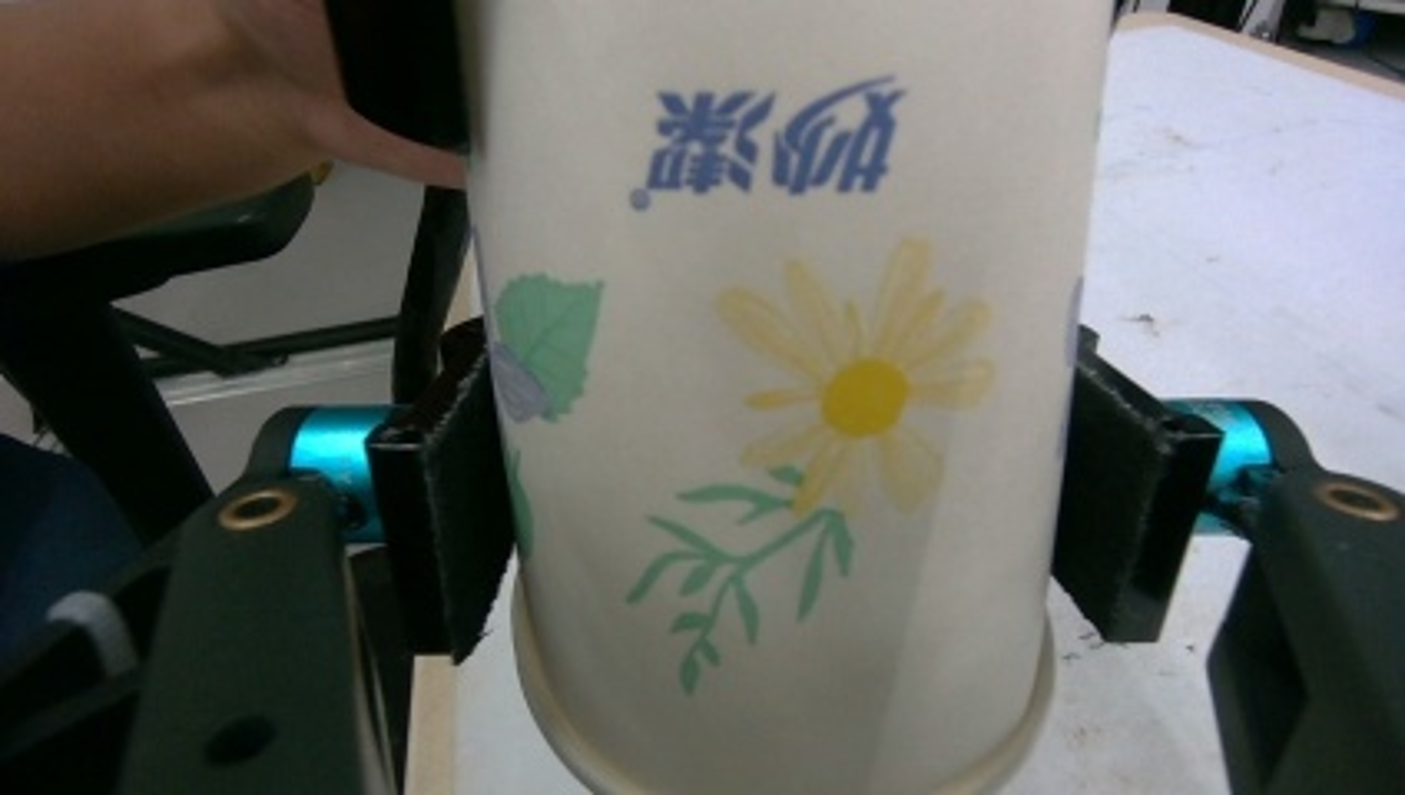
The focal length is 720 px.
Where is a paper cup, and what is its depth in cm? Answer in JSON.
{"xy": [783, 177], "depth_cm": 5.7}
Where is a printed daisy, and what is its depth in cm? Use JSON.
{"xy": [886, 366], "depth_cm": 6.3}
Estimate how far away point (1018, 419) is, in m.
0.070
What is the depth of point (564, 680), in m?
0.084
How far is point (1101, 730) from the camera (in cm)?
16.4
